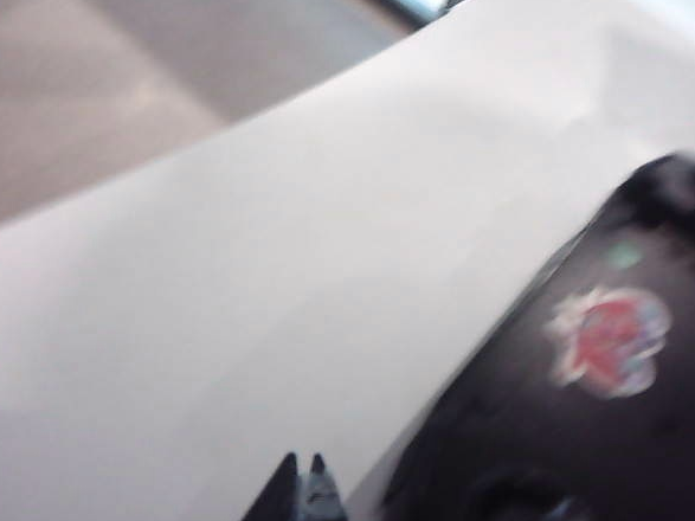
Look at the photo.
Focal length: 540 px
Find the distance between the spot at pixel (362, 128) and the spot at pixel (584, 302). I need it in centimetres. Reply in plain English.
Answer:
Taking depth into account, the spot at pixel (362, 128) and the spot at pixel (584, 302) are 12.1 centimetres apart.
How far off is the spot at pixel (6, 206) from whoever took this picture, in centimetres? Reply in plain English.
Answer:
The spot at pixel (6, 206) has a depth from the camera of 96.5 centimetres.
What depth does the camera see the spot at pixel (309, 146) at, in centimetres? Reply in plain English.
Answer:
Seen from the camera, the spot at pixel (309, 146) lies at a depth of 22.9 centimetres.
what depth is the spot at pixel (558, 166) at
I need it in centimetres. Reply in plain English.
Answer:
From where the picture was taken, the spot at pixel (558, 166) is about 26.2 centimetres away.
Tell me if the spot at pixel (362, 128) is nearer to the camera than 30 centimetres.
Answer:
yes
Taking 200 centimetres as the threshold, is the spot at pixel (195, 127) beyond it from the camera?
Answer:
no
